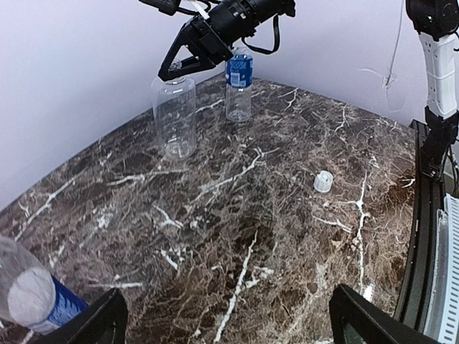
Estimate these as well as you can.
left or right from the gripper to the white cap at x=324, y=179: Right
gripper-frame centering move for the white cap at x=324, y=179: Right 7 in and down 4 in
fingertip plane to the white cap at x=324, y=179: 12 in
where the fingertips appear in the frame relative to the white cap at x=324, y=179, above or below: Below
